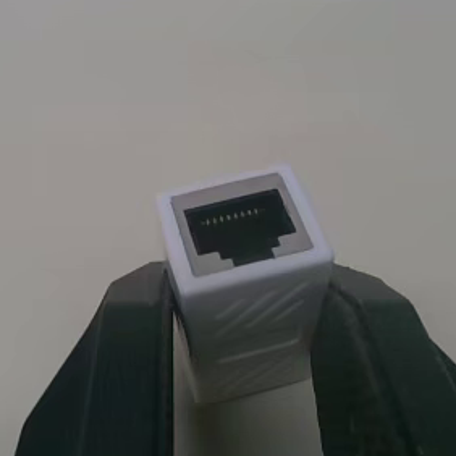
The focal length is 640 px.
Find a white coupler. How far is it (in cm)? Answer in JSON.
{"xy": [244, 278], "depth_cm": 8.4}
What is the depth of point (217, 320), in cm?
9.0
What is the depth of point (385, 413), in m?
0.063
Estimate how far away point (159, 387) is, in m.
0.067
